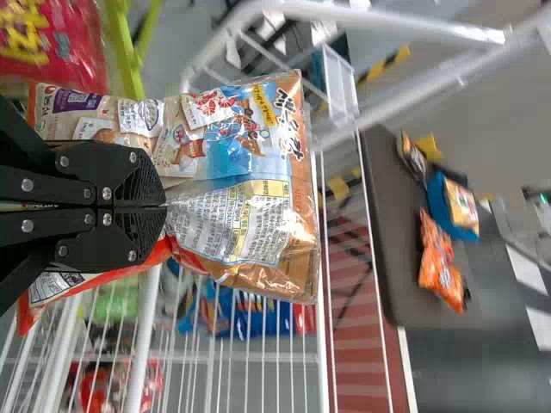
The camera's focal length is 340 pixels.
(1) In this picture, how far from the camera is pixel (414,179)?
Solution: I'd estimate 1.359 m.
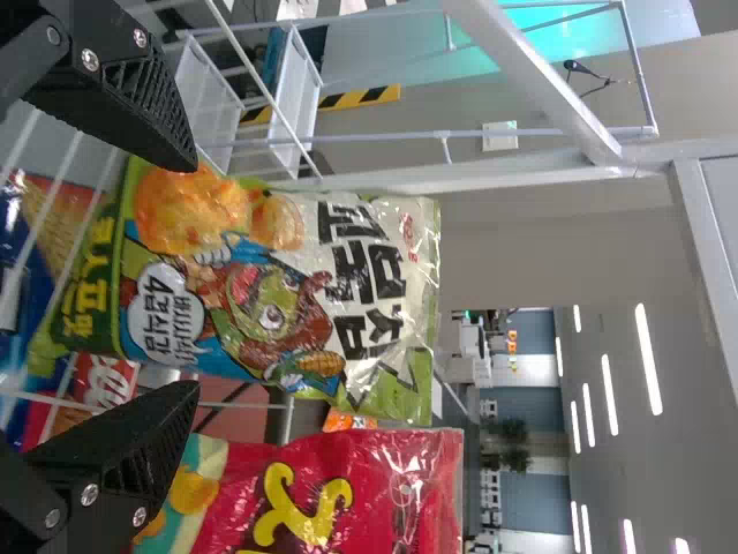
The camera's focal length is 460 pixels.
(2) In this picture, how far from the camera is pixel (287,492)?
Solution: I'd estimate 0.207 m.
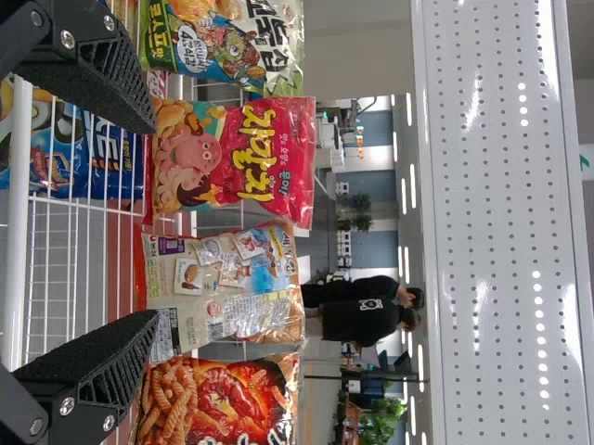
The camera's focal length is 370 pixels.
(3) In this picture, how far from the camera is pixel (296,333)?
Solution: I'd estimate 0.477 m.
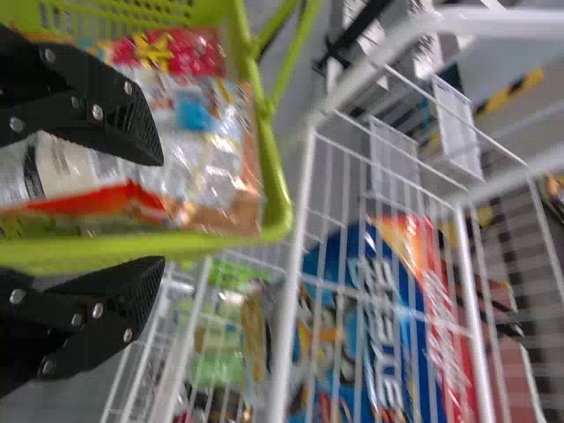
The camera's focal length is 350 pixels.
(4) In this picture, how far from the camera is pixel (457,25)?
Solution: I'd estimate 0.272 m.
